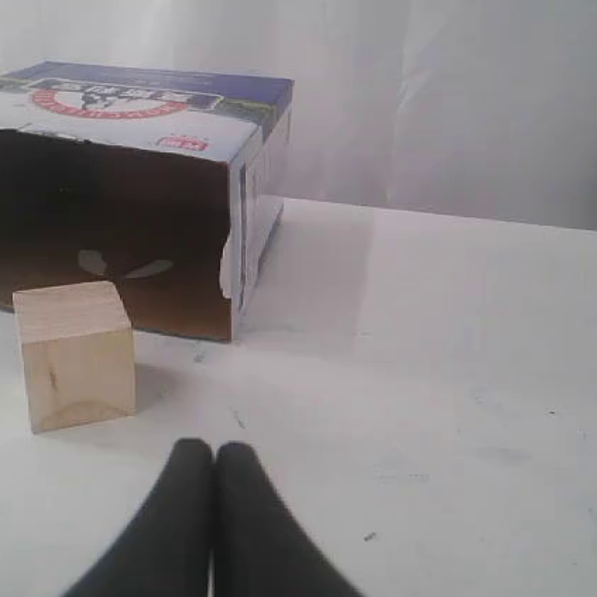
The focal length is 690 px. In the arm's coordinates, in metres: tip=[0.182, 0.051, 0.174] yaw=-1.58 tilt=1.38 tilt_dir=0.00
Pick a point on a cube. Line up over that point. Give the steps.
Cube: at (76, 338)
Where the gripper would land: below the picture
Offset right in the picture ≈ -0.074 m
Offset up in the picture ≈ 0.225 m
Picture right, in the arm's axes = (cos(yaw), sin(yaw)) = (cos(-1.58), sin(-1.58)) = (-0.009, -1.000)
Picture up, in the arm's axes = (-sin(yaw), cos(yaw)) = (1.000, -0.009)
Move = offset right × picture right + offset up × picture up = -0.074 × (-0.009, -1.000) + 0.225 × (1.000, -0.009) = (0.226, 0.072) m
Target = tip + move = (0.182, 0.051) + (0.226, 0.072) = (0.408, 0.123) m
Distance to move = √(0.226² + 0.072²) = 0.237 m
Lined up before the move (within 0.02 m)? 0.237 ≥ 0.02, so no
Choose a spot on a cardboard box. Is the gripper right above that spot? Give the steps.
Cardboard box: at (54, 172)
Where the gripper would land: below the picture
Offset right in the picture ≈ -0.103 m
Offset up in the picture ≈ 0.352 m
Picture right, in the arm's axes = (cos(yaw), sin(yaw)) = (cos(-1.58), sin(-1.58)) = (-0.009, -1.000)
Picture up, in the arm's axes = (-sin(yaw), cos(yaw)) = (1.000, -0.009)
Move = offset right × picture right + offset up × picture up = -0.103 × (-0.009, -1.000) + 0.352 × (1.000, -0.009) = (0.353, 0.100) m
Target = tip + move = (0.182, 0.051) + (0.353, 0.100) = (0.535, 0.151) m
Distance to move = √(0.353² + 0.100²) = 0.367 m
Lined up (within 0.02 m)? 0.367 ≥ 0.02, so no
